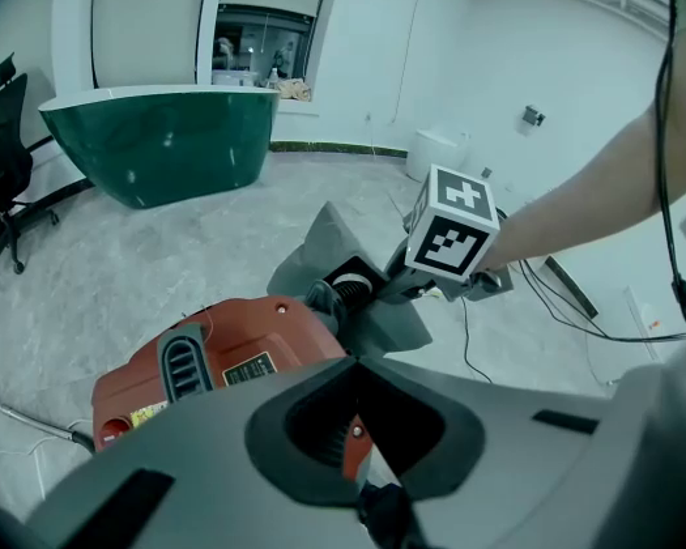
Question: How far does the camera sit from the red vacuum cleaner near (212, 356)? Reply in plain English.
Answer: Seen from the camera, the red vacuum cleaner near (212, 356) lies at a depth of 0.137 metres.

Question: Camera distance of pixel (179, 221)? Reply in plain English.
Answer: Looking through the camera, pixel (179, 221) is about 0.778 metres away.

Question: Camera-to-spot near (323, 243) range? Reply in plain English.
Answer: The image puts the spot near (323, 243) at a depth of 0.304 metres.

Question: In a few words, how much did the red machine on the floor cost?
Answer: Can't tell from the photo

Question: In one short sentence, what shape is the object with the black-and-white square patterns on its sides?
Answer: It is shaped like a cube.

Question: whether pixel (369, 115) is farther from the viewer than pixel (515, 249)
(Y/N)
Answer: Y

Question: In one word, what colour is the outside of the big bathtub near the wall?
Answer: Green

